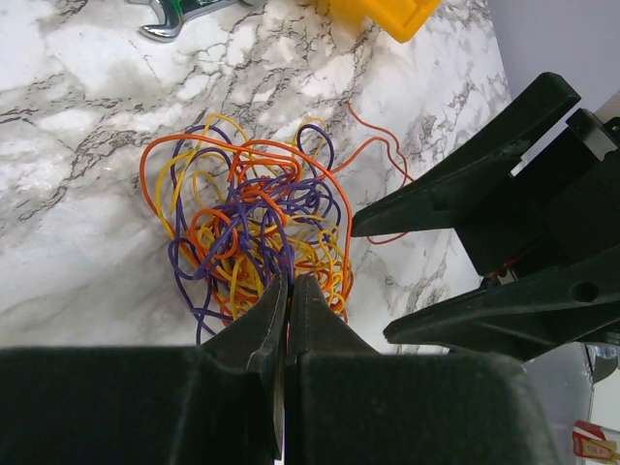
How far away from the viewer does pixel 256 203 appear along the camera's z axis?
0.185 m

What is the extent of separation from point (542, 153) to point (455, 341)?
0.363 ft

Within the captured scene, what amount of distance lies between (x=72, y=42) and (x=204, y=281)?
0.406 feet

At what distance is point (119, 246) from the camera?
0.560 feet

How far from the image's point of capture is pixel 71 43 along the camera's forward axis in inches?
6.41

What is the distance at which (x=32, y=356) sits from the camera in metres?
0.033

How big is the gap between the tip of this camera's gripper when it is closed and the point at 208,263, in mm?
50

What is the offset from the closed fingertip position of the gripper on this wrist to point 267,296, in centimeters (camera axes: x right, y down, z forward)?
(-0.7, -0.1, -3.4)

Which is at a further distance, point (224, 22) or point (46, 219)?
point (224, 22)

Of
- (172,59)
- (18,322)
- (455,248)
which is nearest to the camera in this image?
(18,322)

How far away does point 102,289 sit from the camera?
164 mm

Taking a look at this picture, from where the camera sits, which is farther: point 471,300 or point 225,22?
point 225,22

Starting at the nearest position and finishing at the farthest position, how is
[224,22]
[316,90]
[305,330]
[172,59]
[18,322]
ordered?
1. [305,330]
2. [18,322]
3. [172,59]
4. [224,22]
5. [316,90]

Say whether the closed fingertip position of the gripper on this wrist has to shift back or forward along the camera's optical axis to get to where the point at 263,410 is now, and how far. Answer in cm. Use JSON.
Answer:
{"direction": "back", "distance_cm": 9.5}

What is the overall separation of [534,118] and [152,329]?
0.676 ft

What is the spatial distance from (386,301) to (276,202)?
0.525 ft

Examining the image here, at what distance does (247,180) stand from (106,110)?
0.071 meters

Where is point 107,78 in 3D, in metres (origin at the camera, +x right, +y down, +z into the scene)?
(-0.094, -0.073, 0.172)

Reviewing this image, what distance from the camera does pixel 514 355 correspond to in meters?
0.194

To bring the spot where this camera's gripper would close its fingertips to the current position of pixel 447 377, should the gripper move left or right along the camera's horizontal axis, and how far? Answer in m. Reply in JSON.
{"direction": "right", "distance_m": 0.018}

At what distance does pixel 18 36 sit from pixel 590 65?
0.698 m

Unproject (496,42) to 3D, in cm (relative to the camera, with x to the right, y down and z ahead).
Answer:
(28.9, -30.7, 59.0)

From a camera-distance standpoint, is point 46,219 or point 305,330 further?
point 46,219

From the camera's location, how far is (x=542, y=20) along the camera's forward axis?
22.35 inches

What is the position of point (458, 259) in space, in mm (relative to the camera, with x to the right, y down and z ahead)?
(164, 25, 426)

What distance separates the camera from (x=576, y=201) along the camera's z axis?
176 millimetres

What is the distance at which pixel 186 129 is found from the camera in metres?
0.199
